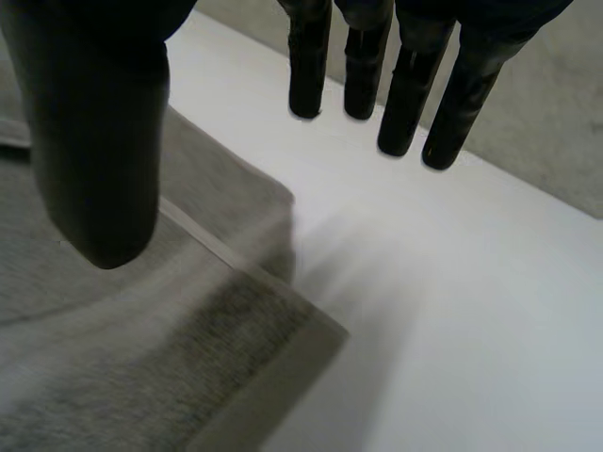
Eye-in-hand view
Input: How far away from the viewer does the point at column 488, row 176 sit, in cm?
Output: About 53.3 cm.
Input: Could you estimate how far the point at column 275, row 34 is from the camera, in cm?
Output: About 70.7 cm.
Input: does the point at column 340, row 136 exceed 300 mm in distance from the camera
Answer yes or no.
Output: Yes.
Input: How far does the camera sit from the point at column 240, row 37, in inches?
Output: About 28.4 in.
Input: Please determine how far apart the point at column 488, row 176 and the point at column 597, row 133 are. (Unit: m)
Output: About 0.147 m.
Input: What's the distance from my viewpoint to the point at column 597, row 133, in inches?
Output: About 19.6 in.
